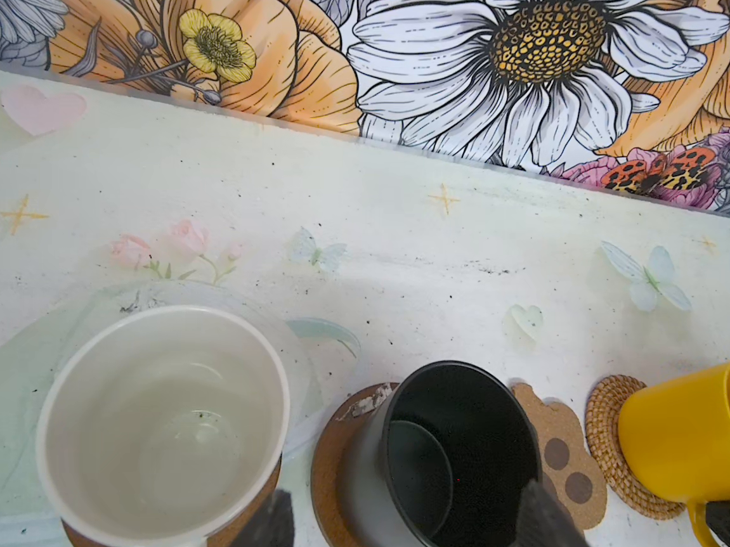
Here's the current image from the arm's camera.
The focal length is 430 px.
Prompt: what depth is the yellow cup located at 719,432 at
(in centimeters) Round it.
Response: around 24 cm

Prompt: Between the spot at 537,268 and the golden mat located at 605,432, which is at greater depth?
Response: the spot at 537,268

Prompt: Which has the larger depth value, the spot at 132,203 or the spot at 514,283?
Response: the spot at 514,283

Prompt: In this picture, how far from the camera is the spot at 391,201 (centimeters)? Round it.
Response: around 40 cm

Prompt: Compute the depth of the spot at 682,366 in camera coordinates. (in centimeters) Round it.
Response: around 40 cm

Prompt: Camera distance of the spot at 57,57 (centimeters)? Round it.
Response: around 39 cm

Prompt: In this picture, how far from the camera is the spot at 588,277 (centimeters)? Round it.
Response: around 42 cm

